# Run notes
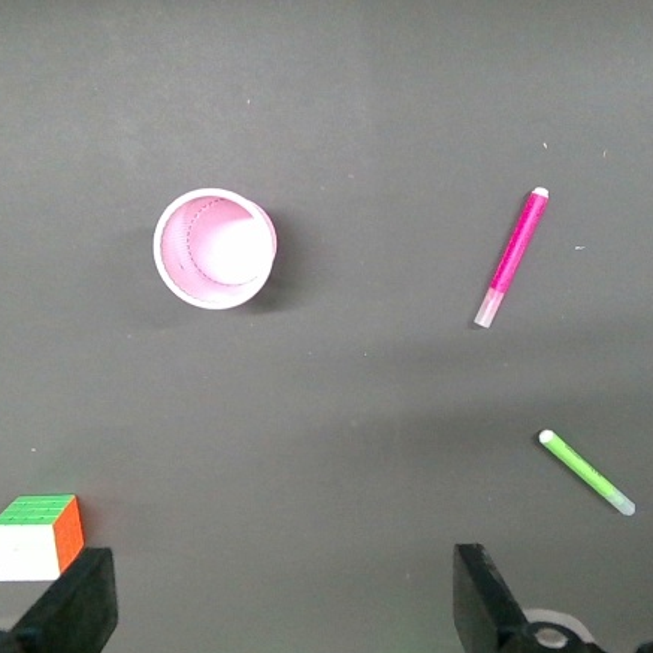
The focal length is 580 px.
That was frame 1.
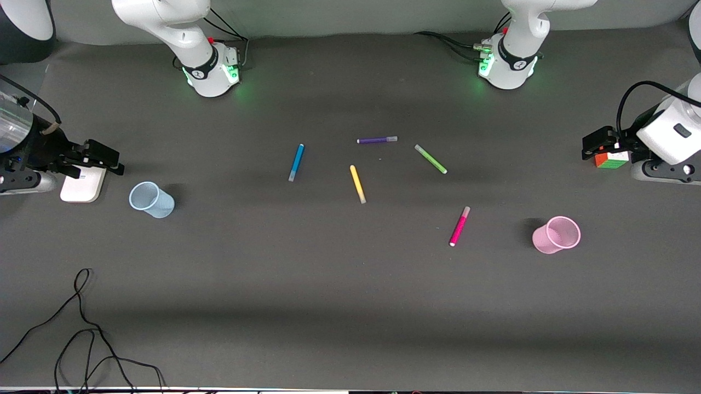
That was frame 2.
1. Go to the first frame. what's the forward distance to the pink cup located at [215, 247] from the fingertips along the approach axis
Moving straight along its axis, the tool tip reaches the level of the pink cup located at [215, 247] after 377 millimetres.
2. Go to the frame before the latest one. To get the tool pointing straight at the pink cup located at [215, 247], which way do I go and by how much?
Aiming the tool tip at the pink cup located at [215, 247] without moving forward requires 88 millimetres to the left and 137 millimetres up.
